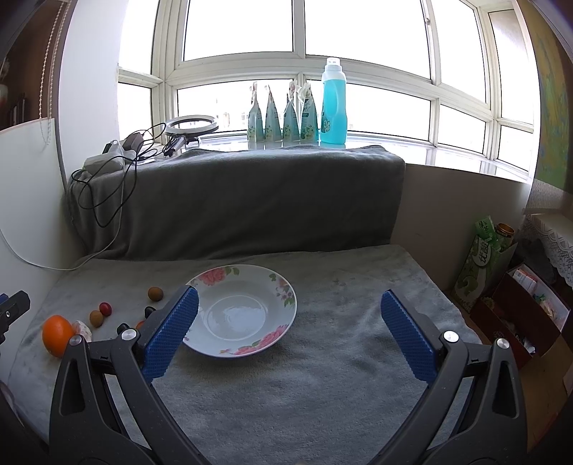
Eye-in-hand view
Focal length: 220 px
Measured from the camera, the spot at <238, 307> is 31.5 cm away.
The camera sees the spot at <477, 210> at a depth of 48.3 cm.
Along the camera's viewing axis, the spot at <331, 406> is 17.3 cm out.
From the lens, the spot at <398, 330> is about 8.4 cm away.
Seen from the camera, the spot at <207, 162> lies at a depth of 38.2 cm.
